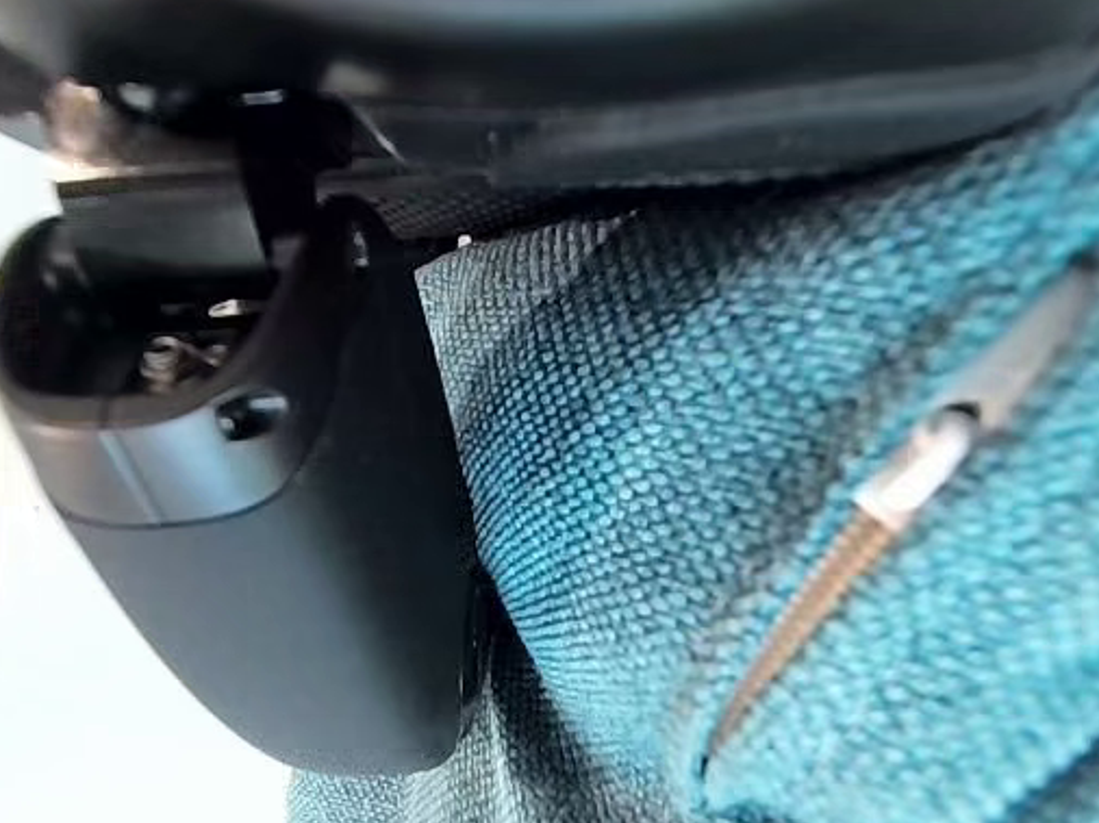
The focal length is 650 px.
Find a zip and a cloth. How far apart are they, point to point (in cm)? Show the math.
Zip: pixel (982, 400), depth: about 5.1 cm
Cloth: pixel (683, 374), depth: about 6.2 cm
Offset in the image plane: about 2.1 cm
Depth offset = 6.2 - 5.1 = 1.1 cm
Distance = sqrt(offset in the image plane^2 + depth offset^2) = sqrt(2.1^2 + 1.1^2) = 2.4 cm
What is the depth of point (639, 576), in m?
0.063
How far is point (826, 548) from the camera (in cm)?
5.5
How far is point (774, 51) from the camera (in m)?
0.047
